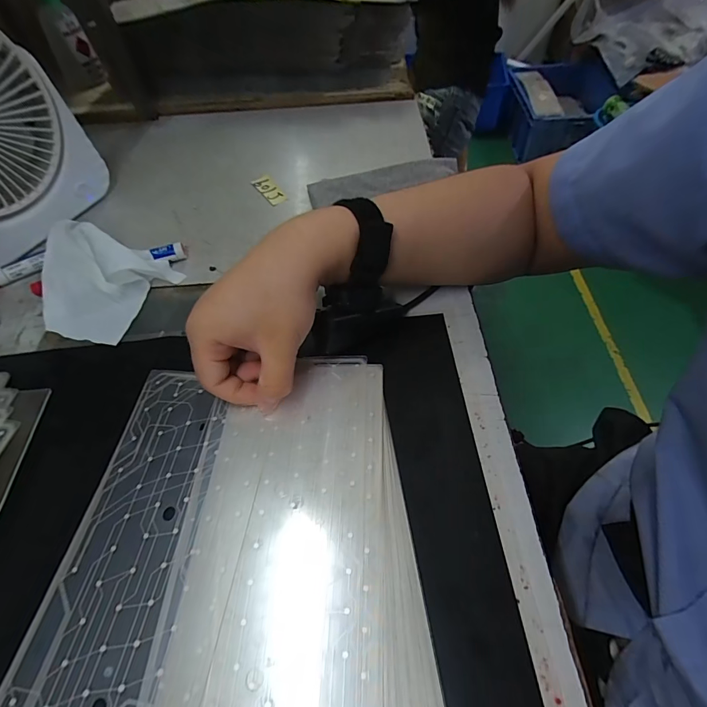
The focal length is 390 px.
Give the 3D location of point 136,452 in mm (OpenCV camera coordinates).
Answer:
(-153, 70, 277)

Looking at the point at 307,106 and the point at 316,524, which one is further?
the point at 307,106

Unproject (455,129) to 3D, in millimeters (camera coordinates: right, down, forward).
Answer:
(274, -605, 1056)

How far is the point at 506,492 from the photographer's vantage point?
9.90 inches

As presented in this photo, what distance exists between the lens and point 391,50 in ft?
1.941

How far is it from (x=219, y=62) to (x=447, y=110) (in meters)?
0.622

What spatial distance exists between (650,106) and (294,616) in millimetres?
363

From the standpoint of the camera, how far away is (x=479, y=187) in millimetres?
322

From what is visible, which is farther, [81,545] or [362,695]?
[81,545]

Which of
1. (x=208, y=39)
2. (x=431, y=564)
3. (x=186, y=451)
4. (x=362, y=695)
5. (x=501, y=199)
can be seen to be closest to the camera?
(x=362, y=695)

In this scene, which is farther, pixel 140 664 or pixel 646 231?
pixel 646 231

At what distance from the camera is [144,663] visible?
0.678 ft

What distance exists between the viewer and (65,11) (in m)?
0.598

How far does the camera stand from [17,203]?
0.389m

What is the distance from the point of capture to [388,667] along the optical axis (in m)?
0.197

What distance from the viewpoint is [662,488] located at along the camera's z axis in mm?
284

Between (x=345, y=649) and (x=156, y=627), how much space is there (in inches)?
4.12

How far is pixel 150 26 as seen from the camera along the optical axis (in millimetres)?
557

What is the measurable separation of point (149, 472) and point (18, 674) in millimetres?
115

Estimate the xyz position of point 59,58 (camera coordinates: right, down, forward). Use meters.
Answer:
(-0.472, -0.474, 0.629)

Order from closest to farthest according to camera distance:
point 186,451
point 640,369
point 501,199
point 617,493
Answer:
1. point 186,451
2. point 501,199
3. point 617,493
4. point 640,369

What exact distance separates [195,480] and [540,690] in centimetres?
22.4

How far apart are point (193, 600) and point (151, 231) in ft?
1.185
